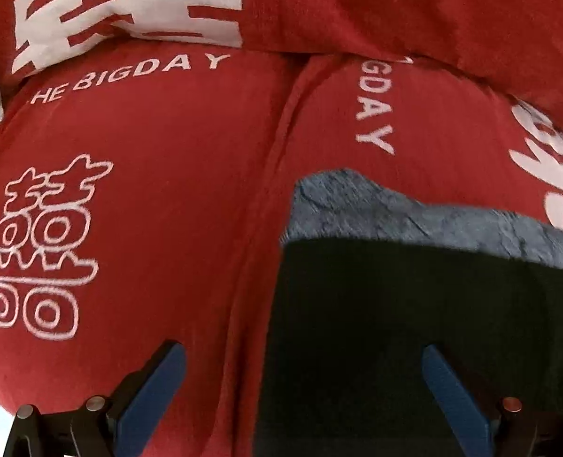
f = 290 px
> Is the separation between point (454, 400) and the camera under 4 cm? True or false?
False
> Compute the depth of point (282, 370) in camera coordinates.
12.9 cm
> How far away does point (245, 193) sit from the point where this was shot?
24.3 cm
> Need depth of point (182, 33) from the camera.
26.0 cm
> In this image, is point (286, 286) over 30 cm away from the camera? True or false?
False
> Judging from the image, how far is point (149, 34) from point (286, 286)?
33.4 cm
